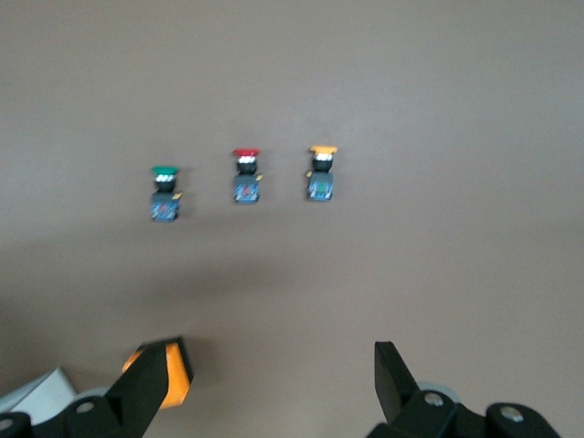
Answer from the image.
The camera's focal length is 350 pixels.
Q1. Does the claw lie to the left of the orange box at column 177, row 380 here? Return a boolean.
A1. False

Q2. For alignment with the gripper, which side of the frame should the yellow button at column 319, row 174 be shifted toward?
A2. Left

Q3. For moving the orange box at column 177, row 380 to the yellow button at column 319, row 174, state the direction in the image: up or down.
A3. Up

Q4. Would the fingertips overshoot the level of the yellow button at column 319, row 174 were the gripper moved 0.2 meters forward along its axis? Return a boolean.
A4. False

